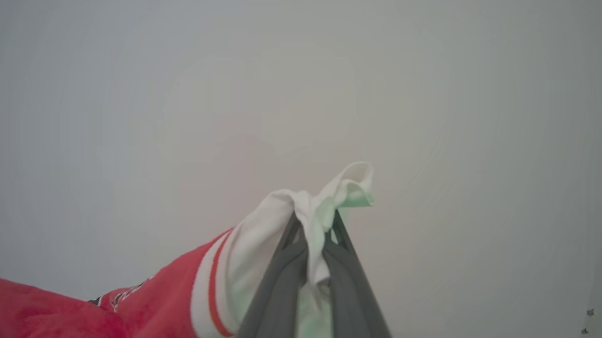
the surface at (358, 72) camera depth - 32.8 cm
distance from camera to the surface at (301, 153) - 36.5 cm
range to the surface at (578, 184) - 29.4 cm
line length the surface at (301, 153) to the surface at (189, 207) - 20.2 cm
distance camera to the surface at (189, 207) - 41.5 cm
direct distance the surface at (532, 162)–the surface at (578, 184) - 6.5 cm
